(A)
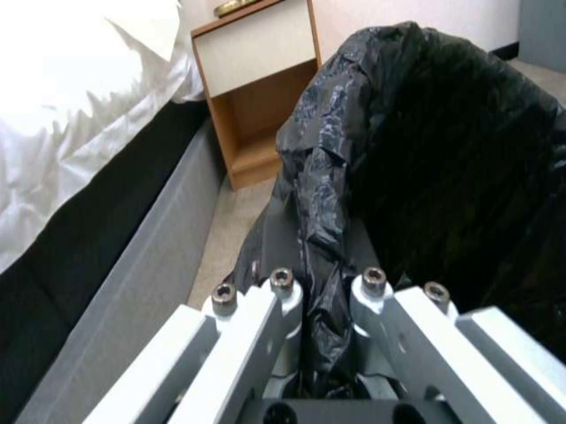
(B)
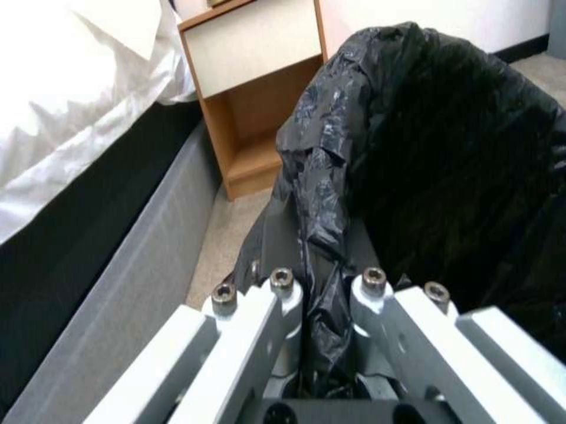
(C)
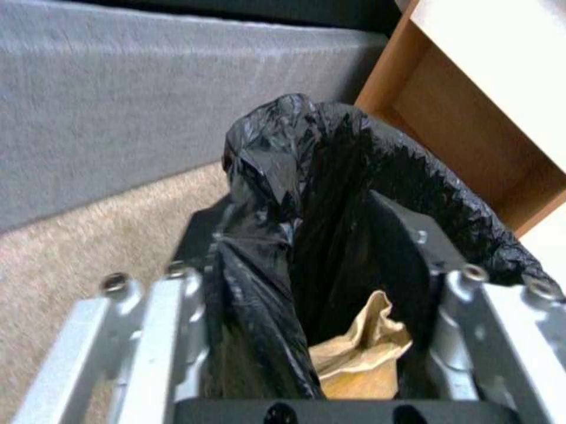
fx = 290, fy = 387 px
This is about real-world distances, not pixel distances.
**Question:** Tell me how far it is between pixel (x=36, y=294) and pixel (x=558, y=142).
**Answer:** 77.9 centimeters

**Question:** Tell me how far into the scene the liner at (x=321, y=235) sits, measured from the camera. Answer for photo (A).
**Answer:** 9.7 centimeters

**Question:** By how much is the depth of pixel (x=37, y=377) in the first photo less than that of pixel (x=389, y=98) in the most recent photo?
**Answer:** 51.1 centimeters

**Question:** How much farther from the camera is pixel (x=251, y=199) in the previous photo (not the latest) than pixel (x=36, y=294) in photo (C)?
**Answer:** 68.5 centimeters

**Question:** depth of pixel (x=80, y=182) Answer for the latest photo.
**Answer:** 33.9 centimeters

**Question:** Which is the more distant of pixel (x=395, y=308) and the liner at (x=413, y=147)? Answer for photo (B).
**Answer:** the liner at (x=413, y=147)

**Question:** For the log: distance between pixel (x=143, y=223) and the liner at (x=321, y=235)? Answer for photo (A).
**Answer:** 64.2 centimeters

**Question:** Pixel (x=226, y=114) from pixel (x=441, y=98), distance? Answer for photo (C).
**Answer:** 72.1 centimeters

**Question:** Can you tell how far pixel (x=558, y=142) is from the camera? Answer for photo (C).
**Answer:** 49.4 centimeters

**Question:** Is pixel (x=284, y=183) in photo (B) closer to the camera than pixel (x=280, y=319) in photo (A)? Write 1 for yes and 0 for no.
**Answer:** 0

